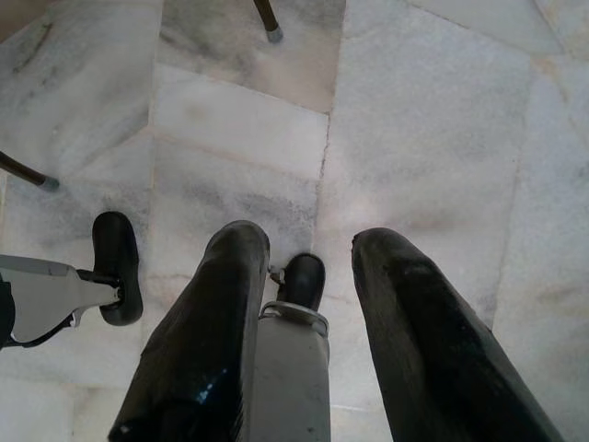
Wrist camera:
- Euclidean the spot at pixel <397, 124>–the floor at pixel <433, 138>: 6 centimeters
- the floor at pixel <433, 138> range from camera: 62 centimeters
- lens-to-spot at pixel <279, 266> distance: 64 centimeters
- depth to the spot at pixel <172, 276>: 65 centimeters
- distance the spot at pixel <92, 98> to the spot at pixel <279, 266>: 43 centimeters
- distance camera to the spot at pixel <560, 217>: 63 centimeters
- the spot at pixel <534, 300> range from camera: 63 centimeters
